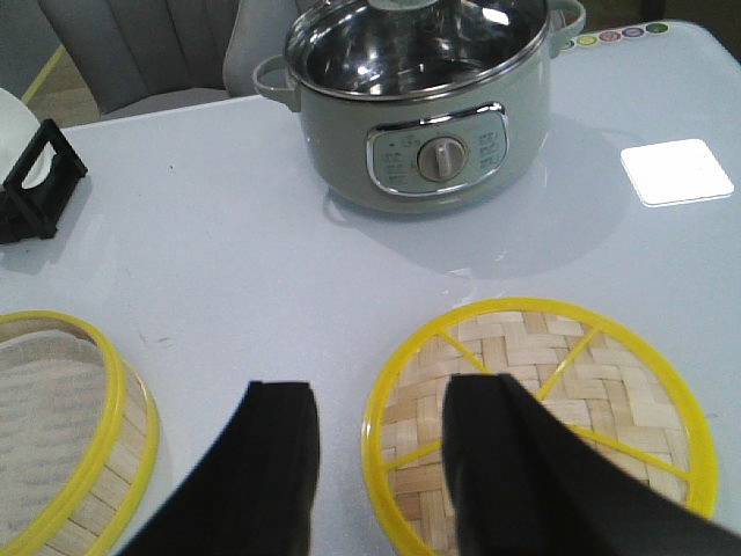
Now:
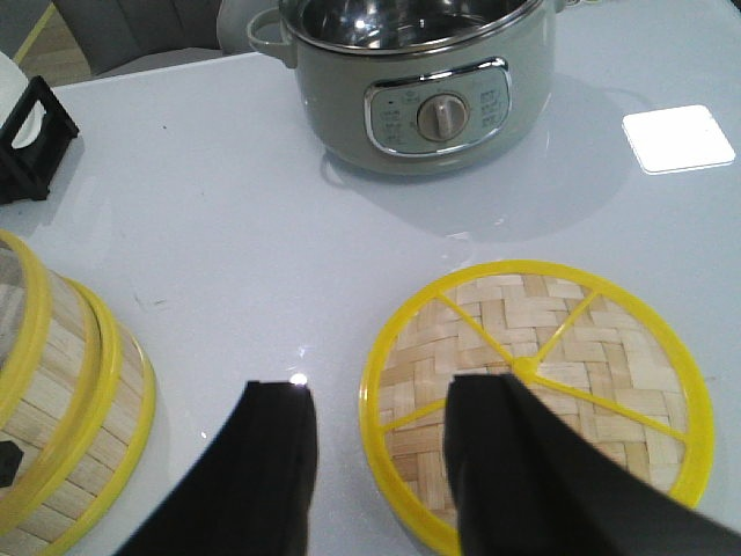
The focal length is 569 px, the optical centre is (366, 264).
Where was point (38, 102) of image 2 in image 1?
[48, 144]
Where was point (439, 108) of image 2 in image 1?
[438, 150]
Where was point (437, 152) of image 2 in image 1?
[437, 191]
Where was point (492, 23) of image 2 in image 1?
[489, 70]
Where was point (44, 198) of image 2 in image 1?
[51, 236]
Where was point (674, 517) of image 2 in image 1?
on the gripper
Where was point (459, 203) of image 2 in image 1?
[459, 240]
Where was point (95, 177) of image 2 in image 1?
[102, 216]
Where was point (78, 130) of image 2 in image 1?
[86, 170]
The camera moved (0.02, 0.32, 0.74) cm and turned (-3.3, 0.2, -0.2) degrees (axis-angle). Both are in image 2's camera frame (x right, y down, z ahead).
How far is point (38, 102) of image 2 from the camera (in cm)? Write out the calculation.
Same point in image 1: (48, 144)
Lens distortion: small
Corrected for the turn = (48, 144) rotated by (3.3, -0.2, 0.2) degrees = (41, 108)
Disparity in y = 108 − 102 = 6 px, too small to triangulate
Depth ≈ 64.4 cm
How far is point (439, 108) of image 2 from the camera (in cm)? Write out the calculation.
Same point in image 1: (438, 150)
Lens distortion: small
Corrected for the turn = (438, 150) rotated by (3.3, -0.2, 0.2) degrees = (437, 116)
Disparity in y = 116 − 108 = 8 px, too small to triangulate
Depth ≈ 45.2 cm
